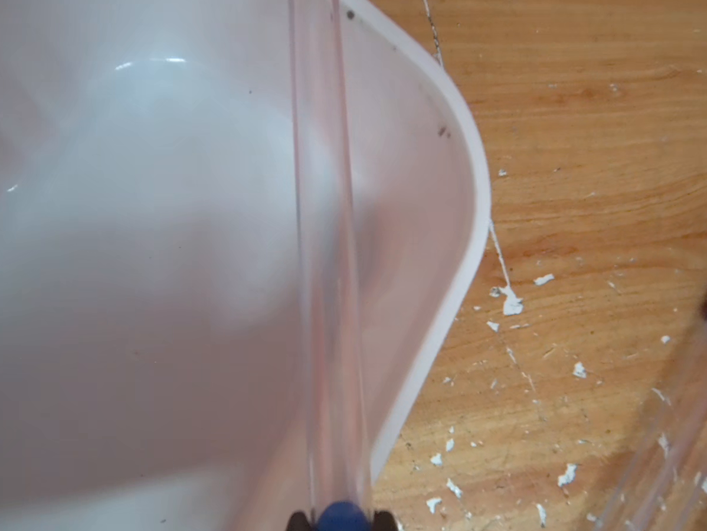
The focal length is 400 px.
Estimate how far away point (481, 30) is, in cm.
20.4
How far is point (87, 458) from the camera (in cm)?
14.5
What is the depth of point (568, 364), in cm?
18.6
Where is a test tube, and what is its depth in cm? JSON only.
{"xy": [706, 361], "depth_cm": 19.7}
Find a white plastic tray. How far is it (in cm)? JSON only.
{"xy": [42, 486], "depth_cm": 14.1}
